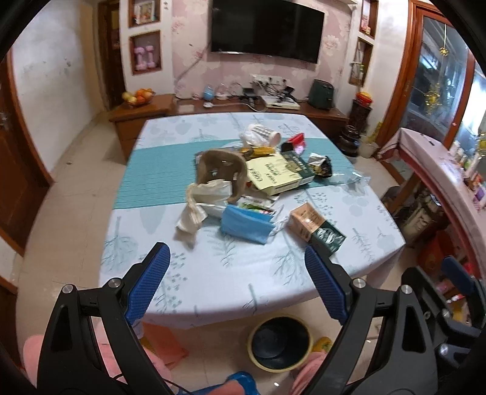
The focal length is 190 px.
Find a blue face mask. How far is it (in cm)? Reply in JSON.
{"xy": [246, 226], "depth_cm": 31.3}
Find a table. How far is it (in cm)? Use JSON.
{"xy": [243, 279], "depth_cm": 27.1}
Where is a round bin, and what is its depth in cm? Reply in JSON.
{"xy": [279, 343], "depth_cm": 63.9}
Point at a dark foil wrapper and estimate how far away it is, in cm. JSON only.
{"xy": [320, 164], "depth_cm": 42.6}
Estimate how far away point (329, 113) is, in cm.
173.1
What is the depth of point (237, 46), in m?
1.38
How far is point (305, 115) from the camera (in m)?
1.62
